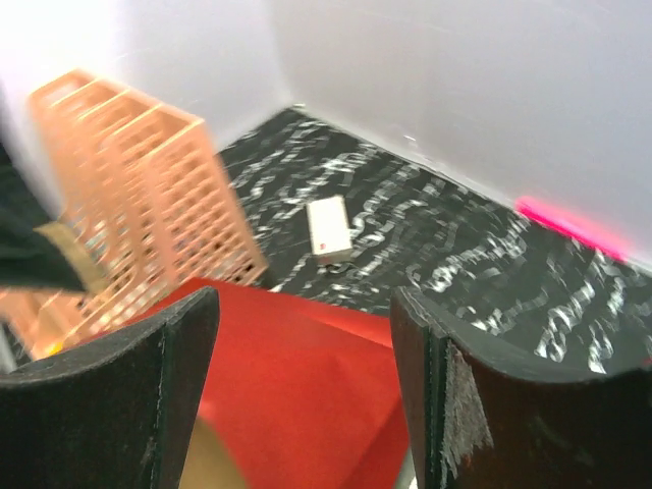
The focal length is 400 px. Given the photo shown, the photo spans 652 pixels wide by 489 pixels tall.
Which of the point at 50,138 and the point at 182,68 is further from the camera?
the point at 182,68

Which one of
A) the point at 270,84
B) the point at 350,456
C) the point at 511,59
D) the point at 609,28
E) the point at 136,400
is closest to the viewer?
the point at 136,400

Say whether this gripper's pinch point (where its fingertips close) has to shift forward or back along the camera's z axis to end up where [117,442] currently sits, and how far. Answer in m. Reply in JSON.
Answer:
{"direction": "back", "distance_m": 0.072}

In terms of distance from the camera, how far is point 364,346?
1.213 ft

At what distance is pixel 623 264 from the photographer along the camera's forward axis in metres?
0.549

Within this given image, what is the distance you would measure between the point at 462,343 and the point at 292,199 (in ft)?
2.205

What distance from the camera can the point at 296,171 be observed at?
793 mm

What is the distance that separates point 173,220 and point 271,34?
1.897ft

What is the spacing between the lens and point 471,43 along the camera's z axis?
21.80 inches

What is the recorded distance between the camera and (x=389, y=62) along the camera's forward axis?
68.0cm

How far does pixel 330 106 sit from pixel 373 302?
1.612ft

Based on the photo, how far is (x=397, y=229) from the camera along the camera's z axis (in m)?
0.655

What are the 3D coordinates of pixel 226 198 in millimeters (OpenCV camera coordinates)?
(-130, -65, 523)

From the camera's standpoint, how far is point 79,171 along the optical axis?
65.0 centimetres

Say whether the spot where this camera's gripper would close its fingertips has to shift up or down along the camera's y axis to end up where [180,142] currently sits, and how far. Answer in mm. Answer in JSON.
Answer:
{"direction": "up", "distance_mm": 133}

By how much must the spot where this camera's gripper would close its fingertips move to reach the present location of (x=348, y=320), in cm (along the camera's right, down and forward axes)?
(3.2, 6.1, 28.2)

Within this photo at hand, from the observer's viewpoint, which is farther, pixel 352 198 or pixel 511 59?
pixel 352 198

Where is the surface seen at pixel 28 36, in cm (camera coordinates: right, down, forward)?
(-44.4, -31.5, 59.0)

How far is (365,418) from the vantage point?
309mm

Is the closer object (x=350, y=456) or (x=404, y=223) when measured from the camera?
(x=350, y=456)

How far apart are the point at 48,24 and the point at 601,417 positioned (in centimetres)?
79.8

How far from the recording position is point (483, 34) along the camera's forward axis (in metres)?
0.533

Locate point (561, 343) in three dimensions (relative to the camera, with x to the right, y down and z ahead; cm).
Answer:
(29.2, 11.9, 49.3)

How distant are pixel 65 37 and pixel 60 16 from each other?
0.028m

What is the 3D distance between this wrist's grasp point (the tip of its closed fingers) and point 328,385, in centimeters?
18.6

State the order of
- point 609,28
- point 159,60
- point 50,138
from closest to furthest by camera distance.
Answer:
point 609,28 < point 50,138 < point 159,60

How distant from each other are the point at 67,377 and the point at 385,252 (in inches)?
22.88
